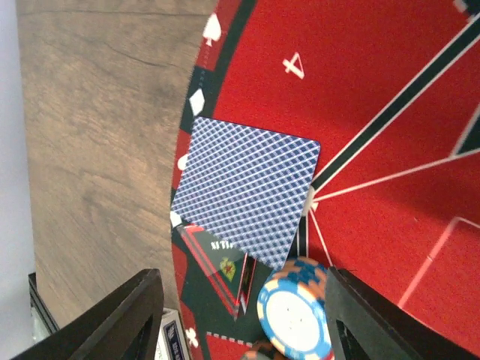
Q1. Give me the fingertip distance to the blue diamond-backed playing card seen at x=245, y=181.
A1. Distance is 6.8 centimetres.

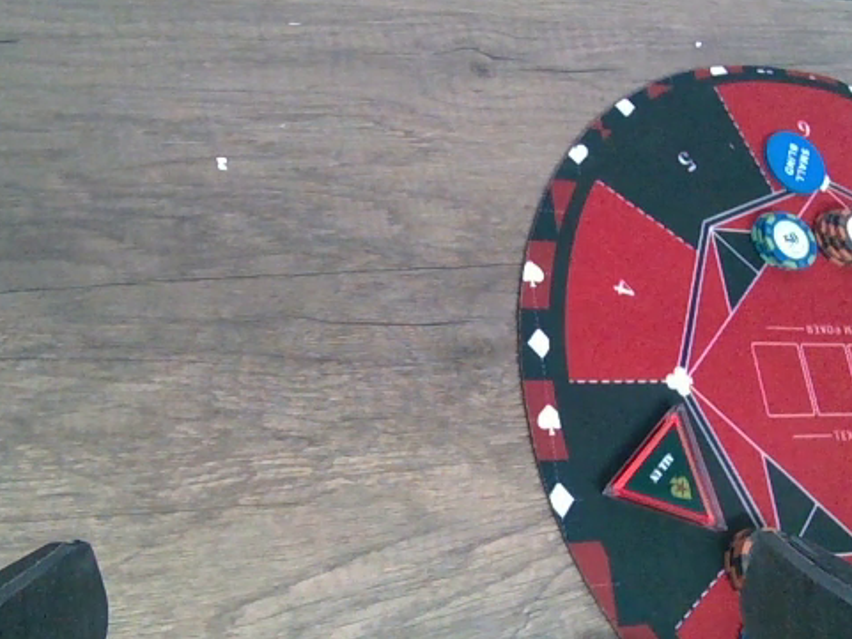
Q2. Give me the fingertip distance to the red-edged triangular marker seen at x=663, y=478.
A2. Distance is 30.7 centimetres.

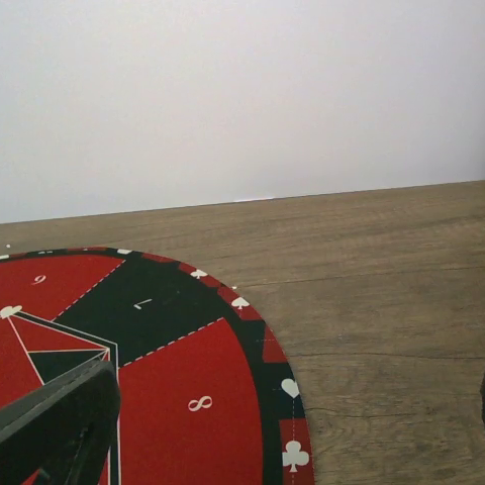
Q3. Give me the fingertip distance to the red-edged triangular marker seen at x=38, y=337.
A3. Distance is 27.3 centimetres.

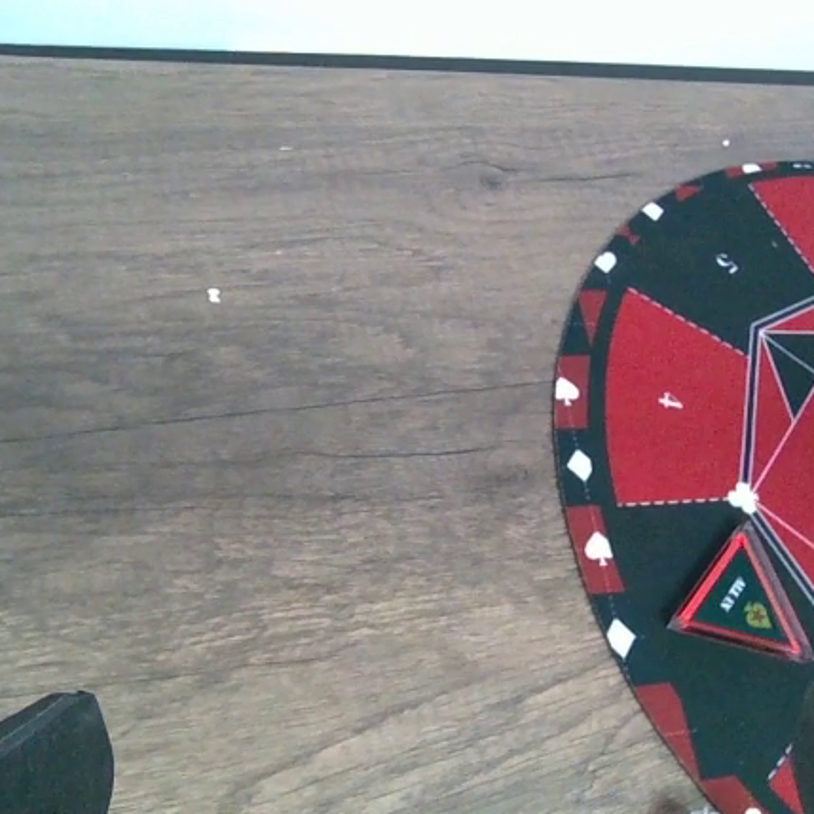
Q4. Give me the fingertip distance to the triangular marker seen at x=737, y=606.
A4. Distance is 28.7 centimetres.

